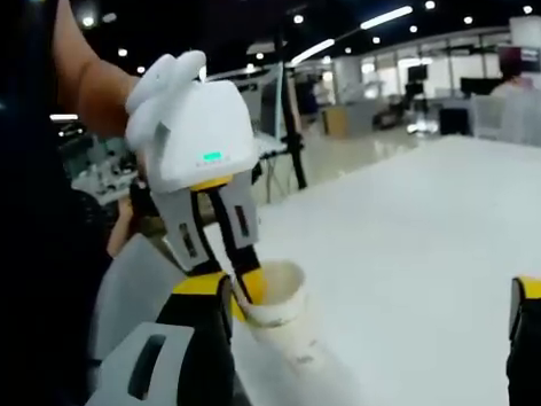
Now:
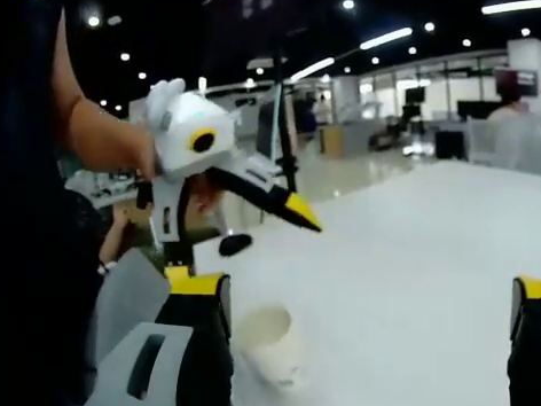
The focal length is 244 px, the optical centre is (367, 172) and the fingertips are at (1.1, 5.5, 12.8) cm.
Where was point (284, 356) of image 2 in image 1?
[300, 332]
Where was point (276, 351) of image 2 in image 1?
[292, 327]
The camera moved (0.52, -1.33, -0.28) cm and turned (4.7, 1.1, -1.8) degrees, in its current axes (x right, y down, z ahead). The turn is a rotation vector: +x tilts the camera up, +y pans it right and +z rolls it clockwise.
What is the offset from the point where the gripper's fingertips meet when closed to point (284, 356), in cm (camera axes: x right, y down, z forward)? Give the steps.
In image 1: (300, 332)
Lens distortion: too large to triangulate
Depth by eye ~ 16.0 cm
Right of the camera ~ -7.4 cm
Down from the camera ~ 16.2 cm
From the fingertips = (right, down, depth) - fingertips = (-7.4, 16.2, 16.0) - (1.1, 5.5, 12.8) = (-8.5, 10.7, 3.2) cm
If I closed now, would that point be between the fingertips? no
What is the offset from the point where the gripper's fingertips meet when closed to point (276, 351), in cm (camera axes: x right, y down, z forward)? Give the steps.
In image 1: (292, 327)
Lens distortion: too large to triangulate
Depth by eye ~ 15.8 cm
Right of the camera ~ -7.9 cm
Down from the camera ~ 15.5 cm
From the fingertips = (right, down, depth) - fingertips = (-7.9, 15.5, 15.8) - (1.1, 5.5, 12.8) = (-9.0, 10.0, 3.0) cm
If I closed now, would that point be between the fingertips? no
